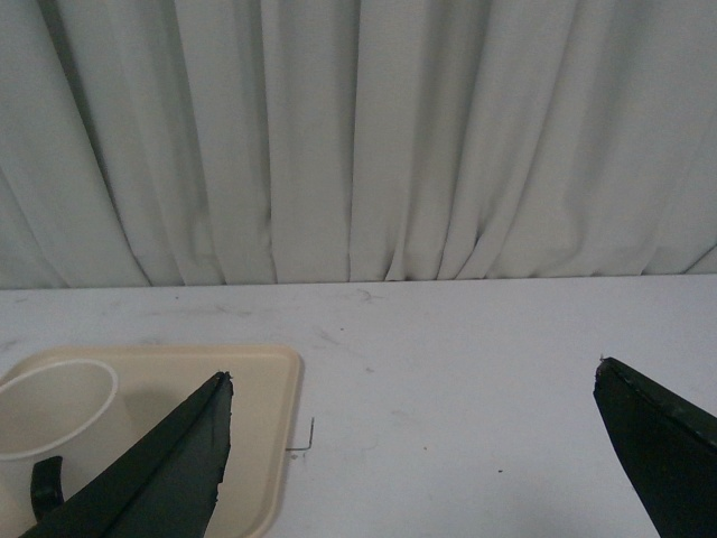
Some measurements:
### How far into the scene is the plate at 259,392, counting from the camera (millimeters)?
The camera is 456 millimeters from the plate at 259,392.

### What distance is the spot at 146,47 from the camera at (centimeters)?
43.3 centimeters.

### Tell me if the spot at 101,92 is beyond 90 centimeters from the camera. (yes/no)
No.

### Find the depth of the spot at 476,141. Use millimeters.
About 501 millimeters.

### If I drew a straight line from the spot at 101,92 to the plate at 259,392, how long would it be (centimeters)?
Looks like 36.2 centimeters.

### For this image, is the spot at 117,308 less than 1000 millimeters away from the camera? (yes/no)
Yes.

